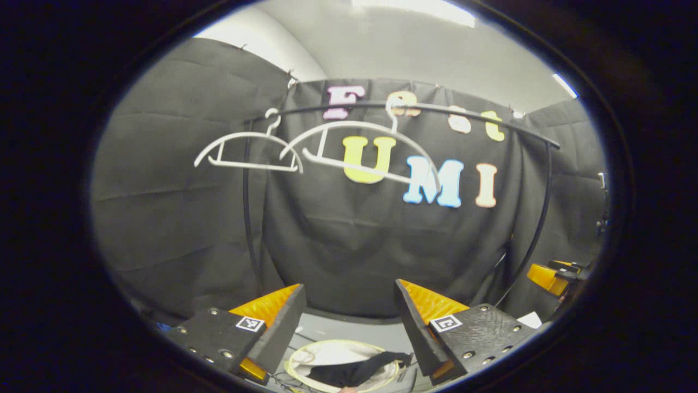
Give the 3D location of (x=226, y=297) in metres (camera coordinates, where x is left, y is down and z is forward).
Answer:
(0.802, 0.725, 0.733)

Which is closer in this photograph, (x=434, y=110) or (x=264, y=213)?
(x=434, y=110)

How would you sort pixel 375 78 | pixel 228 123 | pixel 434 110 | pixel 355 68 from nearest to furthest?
pixel 434 110, pixel 228 123, pixel 375 78, pixel 355 68

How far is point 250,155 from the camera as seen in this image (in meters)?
0.95

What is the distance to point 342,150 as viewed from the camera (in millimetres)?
1047

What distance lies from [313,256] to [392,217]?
58.8 cm

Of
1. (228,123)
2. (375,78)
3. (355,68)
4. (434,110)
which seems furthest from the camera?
(355,68)

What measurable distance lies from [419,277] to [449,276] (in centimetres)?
22.5

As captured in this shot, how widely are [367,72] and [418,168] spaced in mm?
2522

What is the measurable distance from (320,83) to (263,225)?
4.400 ft

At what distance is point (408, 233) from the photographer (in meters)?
0.94

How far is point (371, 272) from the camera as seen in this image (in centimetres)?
101.7

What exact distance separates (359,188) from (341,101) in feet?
2.43

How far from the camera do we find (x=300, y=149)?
3.587 feet

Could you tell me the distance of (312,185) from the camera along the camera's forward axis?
3.383 feet

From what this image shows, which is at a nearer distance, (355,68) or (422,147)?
(422,147)

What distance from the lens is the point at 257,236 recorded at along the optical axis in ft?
3.37

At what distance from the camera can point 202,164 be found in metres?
0.65

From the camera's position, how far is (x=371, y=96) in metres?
1.04

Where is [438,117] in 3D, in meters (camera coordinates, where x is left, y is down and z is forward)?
(-0.570, -0.593, 0.891)

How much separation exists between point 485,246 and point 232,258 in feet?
5.29

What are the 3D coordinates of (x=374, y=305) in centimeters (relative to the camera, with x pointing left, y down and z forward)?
(-18.3, 89.2, 105.0)

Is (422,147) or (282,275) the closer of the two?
(422,147)
